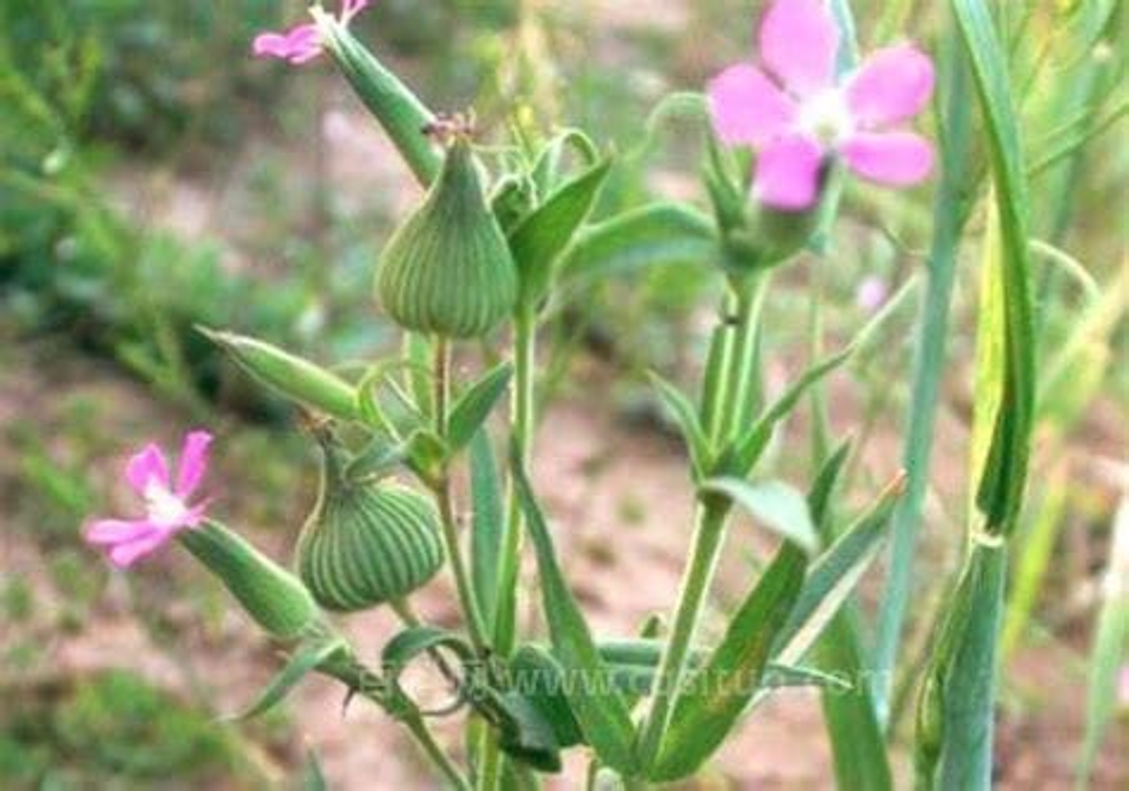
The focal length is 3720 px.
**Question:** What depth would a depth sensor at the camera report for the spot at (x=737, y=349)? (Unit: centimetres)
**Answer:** 38.1 cm.

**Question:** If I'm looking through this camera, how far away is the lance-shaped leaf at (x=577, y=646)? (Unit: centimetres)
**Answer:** 41.1 cm.

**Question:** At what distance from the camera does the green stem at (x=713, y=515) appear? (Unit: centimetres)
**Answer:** 38.8 cm.

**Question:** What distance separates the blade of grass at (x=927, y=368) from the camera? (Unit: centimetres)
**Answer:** 50.6 cm.

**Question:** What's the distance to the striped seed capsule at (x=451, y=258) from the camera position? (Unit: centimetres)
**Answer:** 38.0 cm.

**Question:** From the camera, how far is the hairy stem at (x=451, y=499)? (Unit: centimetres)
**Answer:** 42.3 cm.

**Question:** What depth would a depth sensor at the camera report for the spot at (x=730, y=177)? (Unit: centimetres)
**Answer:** 37.5 cm.

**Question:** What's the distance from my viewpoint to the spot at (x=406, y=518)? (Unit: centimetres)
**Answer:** 40.7 cm.

